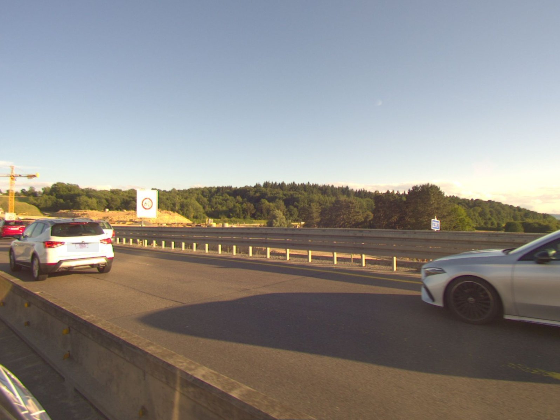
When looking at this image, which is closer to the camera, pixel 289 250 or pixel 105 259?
pixel 105 259

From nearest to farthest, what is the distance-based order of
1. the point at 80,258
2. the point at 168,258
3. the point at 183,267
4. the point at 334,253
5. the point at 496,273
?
the point at 496,273 → the point at 80,258 → the point at 334,253 → the point at 183,267 → the point at 168,258

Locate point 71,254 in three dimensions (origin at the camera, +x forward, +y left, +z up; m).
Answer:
(7.43, 4.38, -0.91)

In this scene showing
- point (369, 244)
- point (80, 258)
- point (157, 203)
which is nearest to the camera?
point (80, 258)

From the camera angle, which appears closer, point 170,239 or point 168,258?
point 168,258

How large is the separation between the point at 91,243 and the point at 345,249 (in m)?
6.78

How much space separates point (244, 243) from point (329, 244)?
13.1ft

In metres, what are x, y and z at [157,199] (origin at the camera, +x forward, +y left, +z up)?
(21.47, 7.48, 0.62)

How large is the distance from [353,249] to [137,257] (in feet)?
19.5

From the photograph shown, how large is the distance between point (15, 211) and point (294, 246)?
192 feet

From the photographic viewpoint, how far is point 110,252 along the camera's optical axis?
797cm

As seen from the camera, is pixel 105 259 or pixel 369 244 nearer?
pixel 105 259

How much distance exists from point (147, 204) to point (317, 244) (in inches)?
534

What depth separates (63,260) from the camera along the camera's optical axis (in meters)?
7.27

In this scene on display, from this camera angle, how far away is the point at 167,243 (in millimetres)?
17802

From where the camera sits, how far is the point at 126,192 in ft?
67.9

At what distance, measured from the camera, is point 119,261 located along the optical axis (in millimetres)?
7857

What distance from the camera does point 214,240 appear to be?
1499 centimetres

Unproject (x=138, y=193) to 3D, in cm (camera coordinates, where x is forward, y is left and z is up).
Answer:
(2122, 850, 100)

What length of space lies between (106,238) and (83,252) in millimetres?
532

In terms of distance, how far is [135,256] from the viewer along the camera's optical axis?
8235mm

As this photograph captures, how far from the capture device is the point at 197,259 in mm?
13829

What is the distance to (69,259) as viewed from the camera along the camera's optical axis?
7254mm
